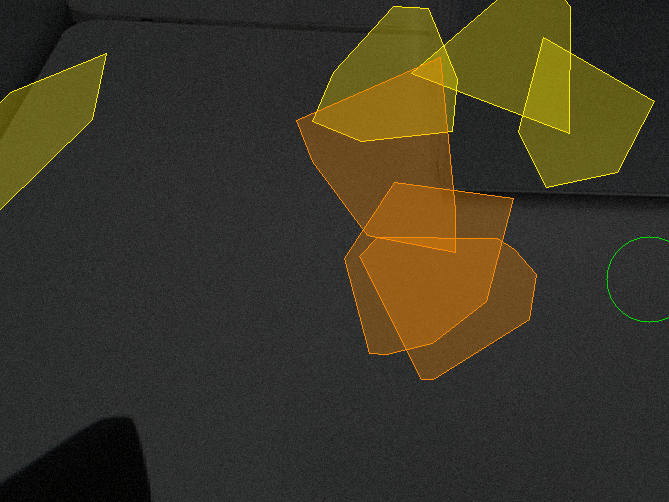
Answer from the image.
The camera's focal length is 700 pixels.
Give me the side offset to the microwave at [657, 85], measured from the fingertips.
16.0 cm to the right
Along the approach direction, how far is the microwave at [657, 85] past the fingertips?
38.7 cm
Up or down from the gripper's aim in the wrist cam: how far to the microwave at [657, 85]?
4.5 cm up
